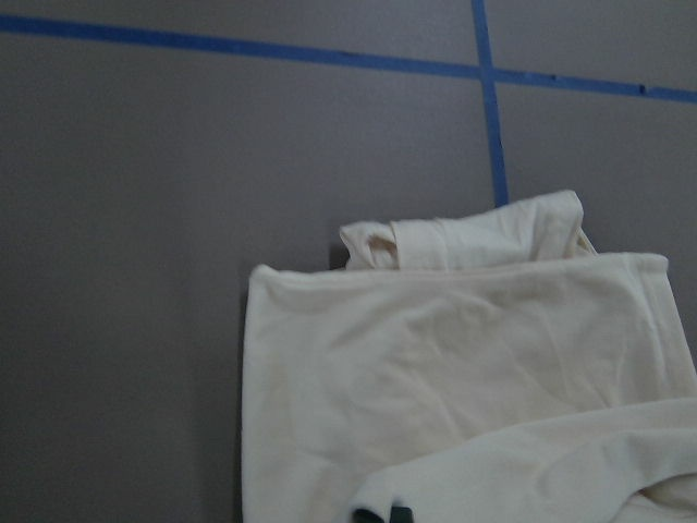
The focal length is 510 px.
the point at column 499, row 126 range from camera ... 13 inches.
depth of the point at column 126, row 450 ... 10 inches.
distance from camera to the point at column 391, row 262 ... 12 inches.
